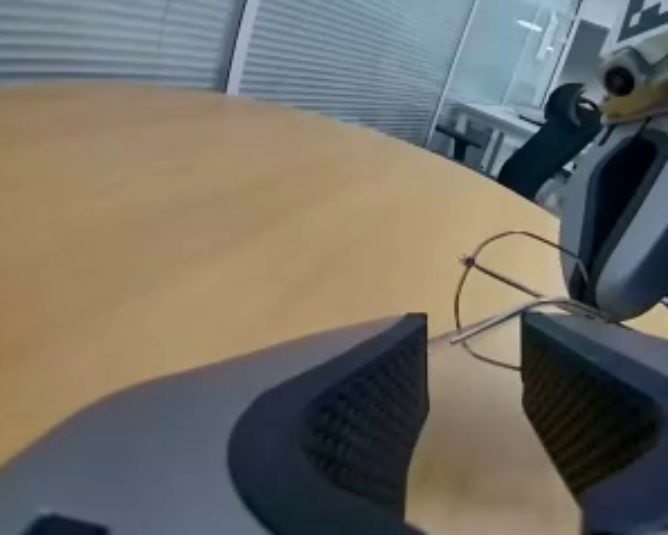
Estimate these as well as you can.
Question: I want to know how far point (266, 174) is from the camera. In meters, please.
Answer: 0.42

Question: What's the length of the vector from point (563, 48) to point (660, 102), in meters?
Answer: 4.07

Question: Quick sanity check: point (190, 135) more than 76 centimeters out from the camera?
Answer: No

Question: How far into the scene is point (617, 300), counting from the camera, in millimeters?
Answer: 94

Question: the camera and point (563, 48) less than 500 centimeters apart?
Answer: Yes

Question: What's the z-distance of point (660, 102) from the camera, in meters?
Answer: 0.10

